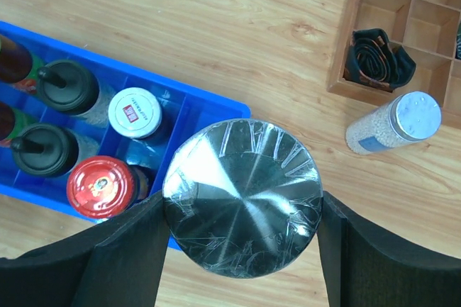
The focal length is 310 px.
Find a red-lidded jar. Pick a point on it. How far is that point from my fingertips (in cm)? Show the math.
Where the fingertips would meet: at (243, 196), depth ≈ 14.9 cm
Red-lidded jar: at (107, 184), depth ≈ 31.4 cm
Forward = object depth − fingertip depth = 31.4 − 14.9 = 16.5 cm
Right of the fingertips ≈ -14.8 cm
Down from the fingertips ≈ 1.0 cm
Distance = √(forward² + right² + down²) = √(16.5² + (-14.8)² + 1.0²) = 22.2 cm
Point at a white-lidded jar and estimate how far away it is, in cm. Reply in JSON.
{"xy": [401, 123], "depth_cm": 34.5}
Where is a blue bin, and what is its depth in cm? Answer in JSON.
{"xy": [182, 108], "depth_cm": 41.3}
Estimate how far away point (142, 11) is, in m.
0.483
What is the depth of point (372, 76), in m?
0.476
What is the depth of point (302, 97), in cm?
49.4
